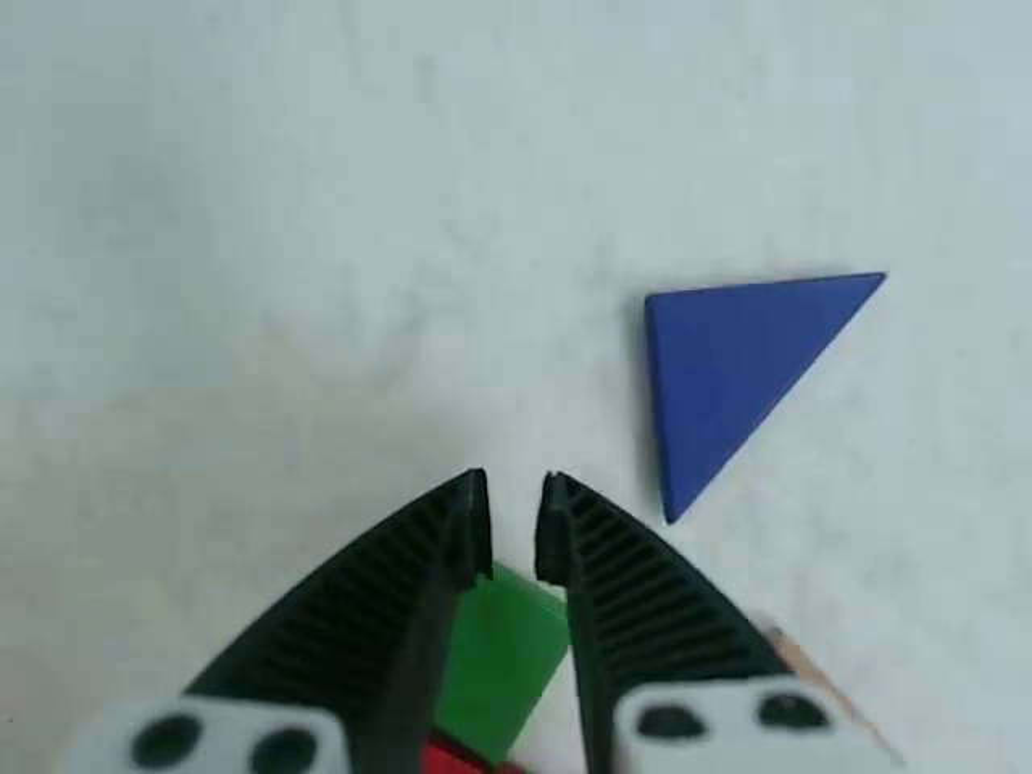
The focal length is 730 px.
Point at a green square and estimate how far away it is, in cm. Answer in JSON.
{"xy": [508, 661], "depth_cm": 14.9}
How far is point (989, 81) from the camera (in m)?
0.149
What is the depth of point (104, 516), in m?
0.162
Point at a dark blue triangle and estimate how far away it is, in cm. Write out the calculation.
Position in the image: (742, 371)
Edge pixels: (655, 293), (779, 401)
Span in the image = sqrt((779 - 655)**2 + (401 - 293)**2) = 164 px
Actual span ~ 3.3 cm
Depth = focal length * actual span / span in the image = 730 * 3.3 / 164 = 14.7 cm
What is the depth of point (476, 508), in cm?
12.2
